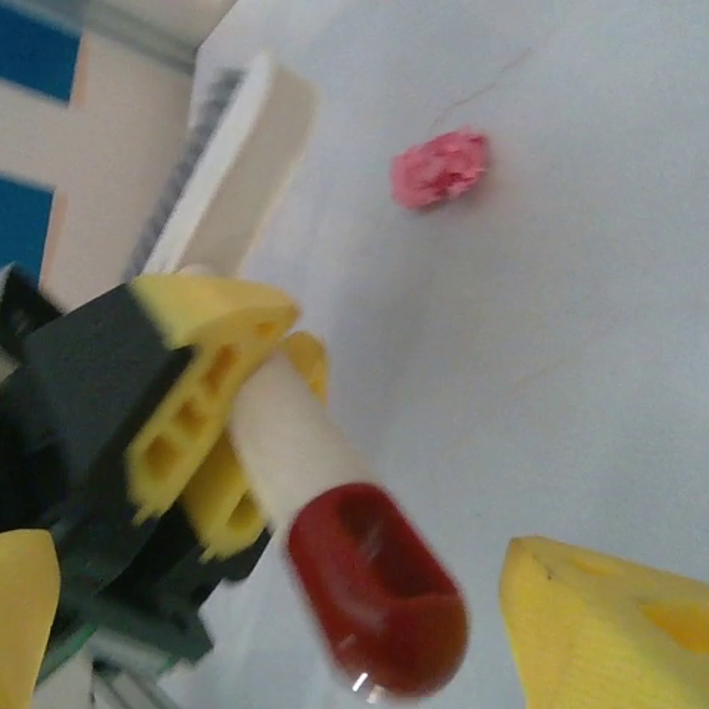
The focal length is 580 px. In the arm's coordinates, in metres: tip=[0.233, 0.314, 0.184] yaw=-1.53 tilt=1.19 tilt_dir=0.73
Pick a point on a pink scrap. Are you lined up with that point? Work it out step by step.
Pink scrap: at (437, 170)
Where the gripper would land, going straight down: (315, 562)
Error right in the image: about -0.080 m, after correcting for the viewing angle (in raw pixels, the point is right of the landing spot)
Error up in the image: about 0.182 m
Image right, in the arm's axes = (cos(yaw), sin(yaw)) = (cos(-1.53), sin(-1.53)) = (0.041, -0.999)
Image up, in the arm's axes = (-sin(yaw), cos(yaw)) = (0.999, 0.041)
Move = error right * image right + error up * image up = -0.080 * (0.041, -0.999) + 0.182 * (0.999, 0.041) = (0.179, 0.087) m
Goal = tip + move = (0.233, 0.314) + (0.179, 0.087) = (0.412, 0.401) m
Length of the move = sqrt(0.179^2 + 0.087^2) = 0.199 m
Lined up (within 0.02 m)? 0.199 >= 0.02, so no
